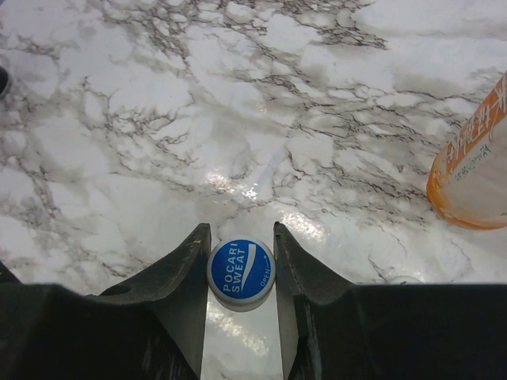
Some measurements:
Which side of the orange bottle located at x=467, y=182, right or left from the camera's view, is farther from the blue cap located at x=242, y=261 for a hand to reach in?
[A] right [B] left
A

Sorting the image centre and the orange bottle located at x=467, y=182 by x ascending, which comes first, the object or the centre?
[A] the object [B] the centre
B

